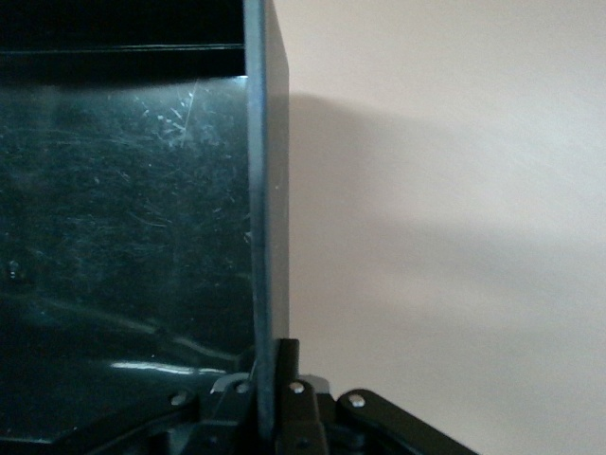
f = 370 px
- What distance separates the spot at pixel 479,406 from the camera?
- 25.6 centimeters.
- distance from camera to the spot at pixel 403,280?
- 24.2 centimeters.
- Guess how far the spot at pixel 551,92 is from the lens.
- 21.7 centimeters.
